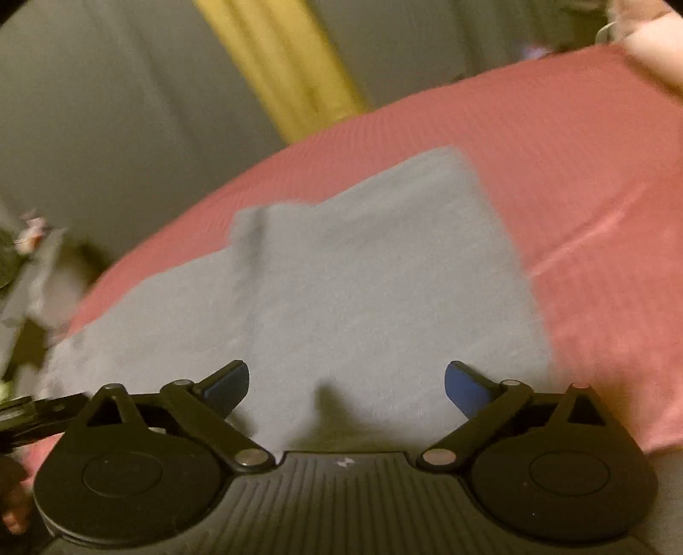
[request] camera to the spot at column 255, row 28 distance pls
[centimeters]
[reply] ~82.7 centimeters
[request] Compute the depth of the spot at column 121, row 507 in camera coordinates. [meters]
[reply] ~0.034 meters
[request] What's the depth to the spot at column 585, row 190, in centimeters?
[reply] ~22.0 centimeters
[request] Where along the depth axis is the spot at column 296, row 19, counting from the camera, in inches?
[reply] ~32.5 inches
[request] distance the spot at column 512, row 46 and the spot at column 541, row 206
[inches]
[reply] ~53.6 inches
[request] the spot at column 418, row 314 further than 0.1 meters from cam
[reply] yes
